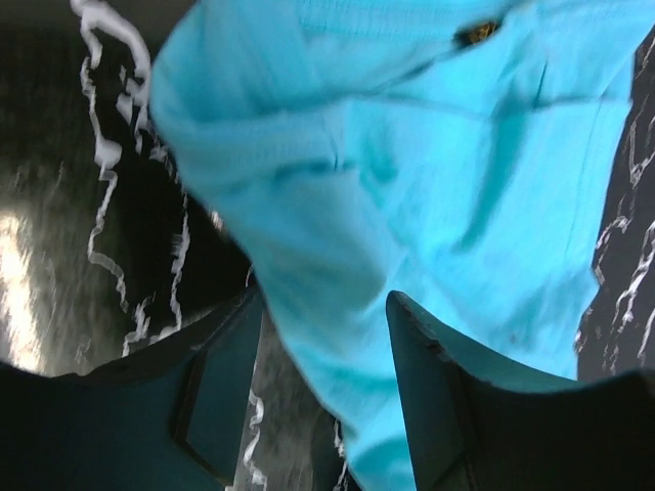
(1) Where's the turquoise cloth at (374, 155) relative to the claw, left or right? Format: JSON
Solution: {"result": "right"}
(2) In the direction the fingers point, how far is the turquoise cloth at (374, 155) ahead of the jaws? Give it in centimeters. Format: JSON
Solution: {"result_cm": 4.1}
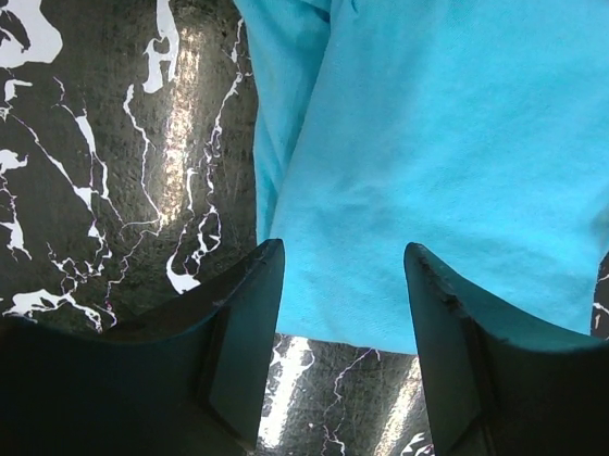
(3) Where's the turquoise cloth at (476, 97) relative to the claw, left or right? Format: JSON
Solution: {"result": "right"}
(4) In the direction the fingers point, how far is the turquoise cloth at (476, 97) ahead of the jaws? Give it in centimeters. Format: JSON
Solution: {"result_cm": 6.5}
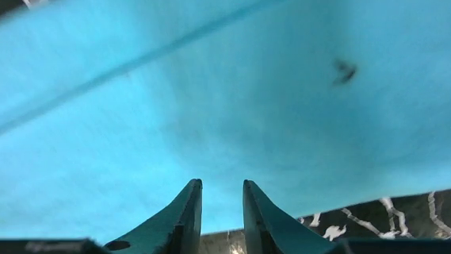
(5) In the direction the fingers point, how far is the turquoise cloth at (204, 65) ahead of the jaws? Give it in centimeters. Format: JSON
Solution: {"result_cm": 5.5}
